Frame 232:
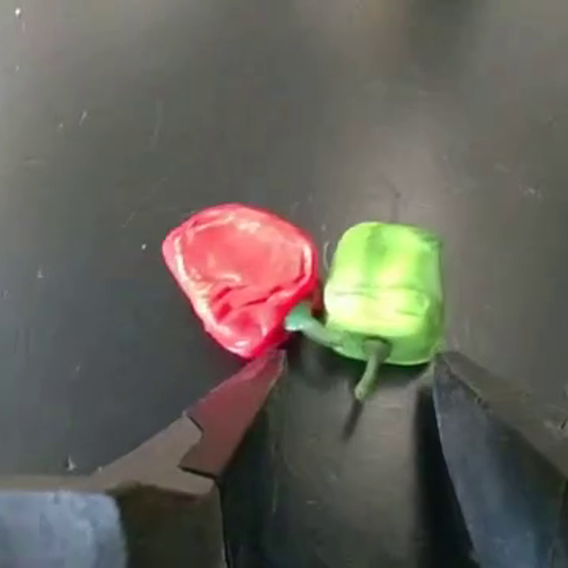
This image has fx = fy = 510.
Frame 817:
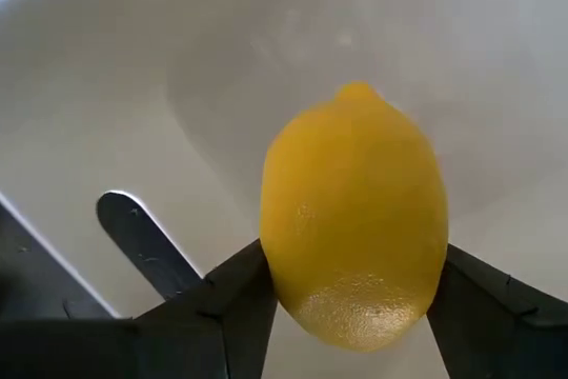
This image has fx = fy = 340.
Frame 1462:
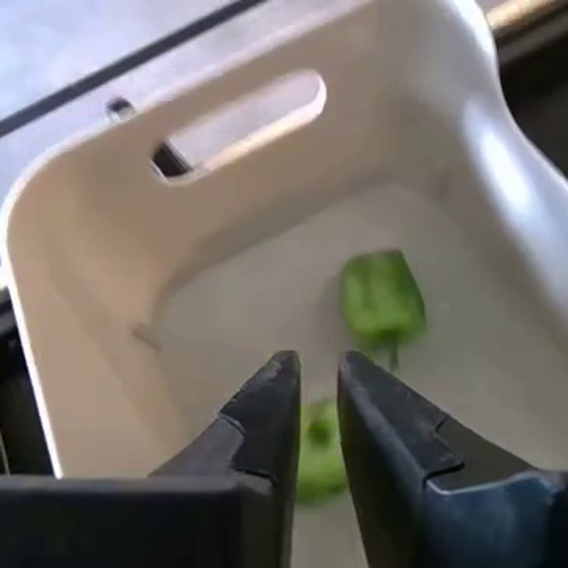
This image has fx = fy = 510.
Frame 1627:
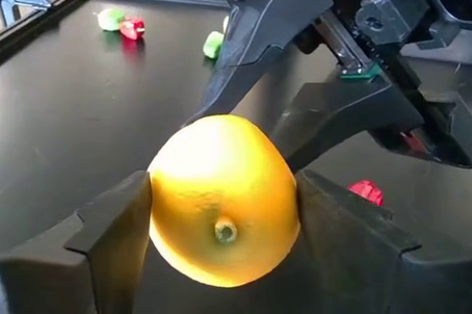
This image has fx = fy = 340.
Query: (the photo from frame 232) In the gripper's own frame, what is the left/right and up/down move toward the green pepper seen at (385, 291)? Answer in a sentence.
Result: Jog 0.1in right and 0.7in up.
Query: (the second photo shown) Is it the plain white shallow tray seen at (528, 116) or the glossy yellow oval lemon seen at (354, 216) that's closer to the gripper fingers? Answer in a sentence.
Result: The glossy yellow oval lemon is the nearer one.
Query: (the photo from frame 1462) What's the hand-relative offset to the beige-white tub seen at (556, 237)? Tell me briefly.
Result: Approximately 2.7in right, 0.8in up and 1.7in forward.
